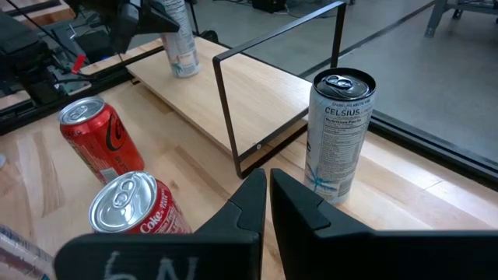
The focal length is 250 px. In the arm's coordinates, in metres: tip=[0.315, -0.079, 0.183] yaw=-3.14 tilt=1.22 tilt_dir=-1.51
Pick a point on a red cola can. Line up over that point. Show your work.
Red cola can: at (134, 207)
Where the gripper would land: below the image
Error right in the image ≈ -0.108 m
Error up in the image ≈ 0.039 m
Image right, in the arm's axes = (cos(yaw), sin(yaw)) = (cos(-3.14), sin(-3.14)) = (-1.000, -0.002)
Image up, in the arm's axes = (-sin(yaw), cos(yaw)) = (0.002, -1.000)
Move = error right * image right + error up * image up = -0.108 * (-1.000, -0.002) + 0.039 * (0.002, -1.000) = (0.108, -0.039) m
Goal = tip + move = (0.315, -0.079) + (0.108, -0.039) = (0.423, -0.118) m
Distance to move = sqrt(0.108^2 + (-0.039)^2) = 0.115 m
Lined up already (within 0.02 m)? 0.115 >= 0.02, so no
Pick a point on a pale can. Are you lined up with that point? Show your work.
Pale can: at (343, 88)
Where the gripper would land: below the image
Error right in the image ≈ 0.066 m
Error up in the image ≈ 0.123 m
Image right, in the arm's axes = (cos(yaw), sin(yaw)) = (cos(-3.14), sin(-3.14)) = (-1.000, -0.002)
Image up, in the arm's axes = (-sin(yaw), cos(yaw)) = (0.002, -1.000)
Move = error right * image right + error up * image up = 0.066 * (-1.000, -0.002) + 0.123 * (0.002, -1.000) = (-0.066, -0.123) m
Goal = tip + move = (0.315, -0.079) + (-0.066, -0.123) = (0.249, -0.202) m
Distance to move = sqrt((-0.066)^2 + (-0.123)^2) = 0.140 m
Lined up (within 0.02 m)? 0.140 >= 0.02, so no
